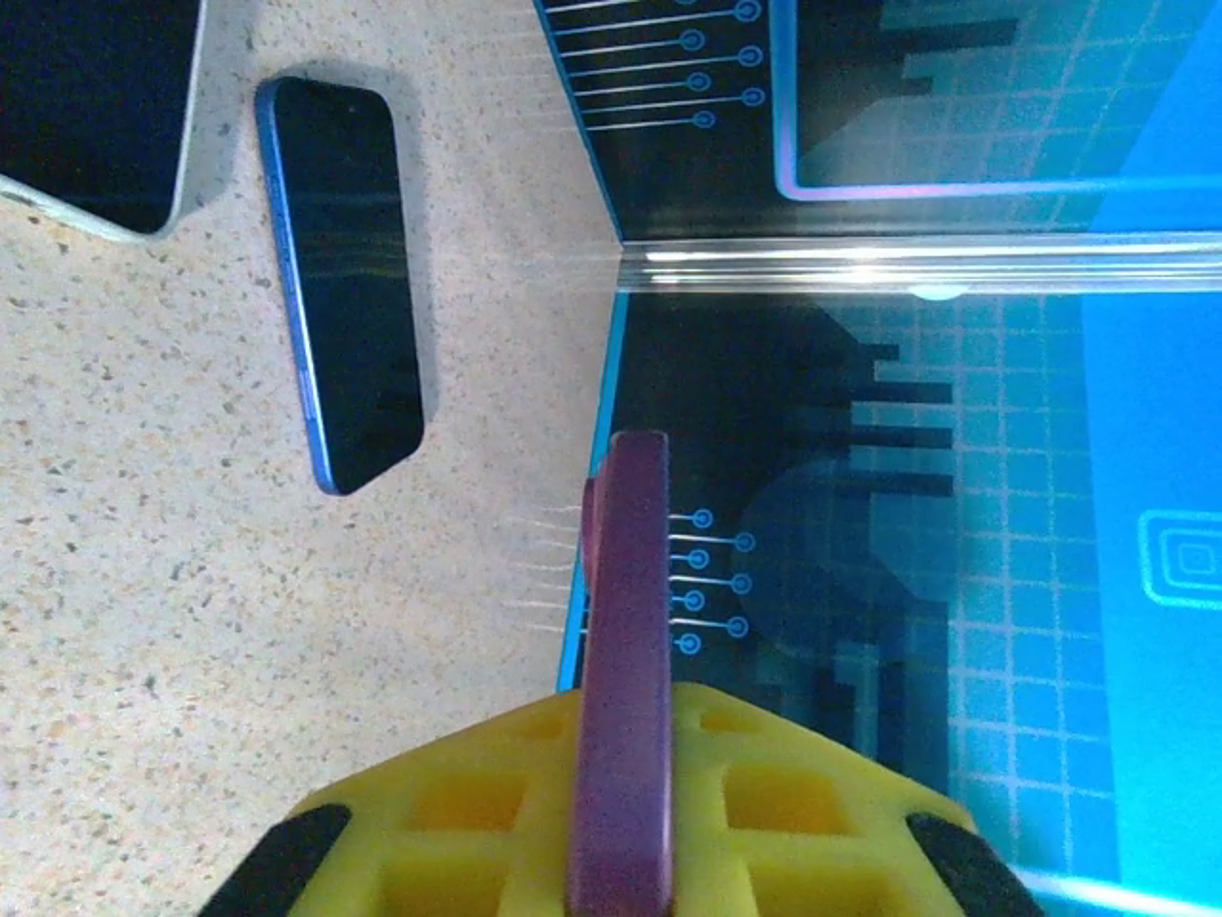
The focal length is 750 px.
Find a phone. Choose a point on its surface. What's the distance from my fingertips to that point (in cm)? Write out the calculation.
Where the fingertips would meet: at (621, 730), depth ≈ 9.3 cm
Phone: at (325, 134), depth ≈ 25.8 cm
Forward = object depth - fingertip depth = 25.8 - 9.3 = 16.5 cm
Right of the fingertips ≈ -10.1 cm
Down from the fingertips ≈ -14.7 cm
Distance = sqrt(forward^2 + right^2 + down^2) = sqrt(16.5^2 + (-10.1)^2 + (-14.7)^2) = 24.3 cm
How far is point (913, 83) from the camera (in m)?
0.531
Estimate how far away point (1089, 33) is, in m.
0.477
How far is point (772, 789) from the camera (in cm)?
7.0
